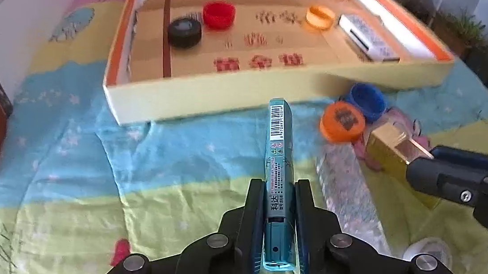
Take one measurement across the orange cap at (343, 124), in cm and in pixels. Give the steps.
Real span ≈ 2.9 cm
Opposite edges: (322, 114), (361, 134)
Span in pixels = sqrt((361 - 322)^2 + (134 - 114)^2) = 44 px
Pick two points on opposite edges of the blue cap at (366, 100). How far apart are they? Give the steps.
Real span ≈ 3.2 cm
Opposite edges: (352, 85), (381, 115)
Span in pixels = sqrt((381 - 352)^2 + (115 - 85)^2) = 42 px
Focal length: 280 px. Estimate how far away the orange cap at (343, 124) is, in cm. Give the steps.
Depth = focal length * real span / span in pixels = 280 * 2.9 / 44 = 18.5 cm
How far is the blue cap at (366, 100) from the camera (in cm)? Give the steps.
Depth = focal length * real span / span in pixels = 280 * 3.2 / 42 = 21.3 cm
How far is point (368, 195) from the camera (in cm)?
13.8
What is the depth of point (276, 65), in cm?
22.2
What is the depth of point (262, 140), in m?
0.17
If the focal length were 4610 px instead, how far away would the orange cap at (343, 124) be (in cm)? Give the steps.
Depth = focal length * real span / span in pixels = 4610 * 2.9 / 44 = 303.8 cm
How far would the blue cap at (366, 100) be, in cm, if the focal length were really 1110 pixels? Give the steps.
Depth = focal length * real span / span in pixels = 1110 * 3.2 / 42 = 84.6 cm
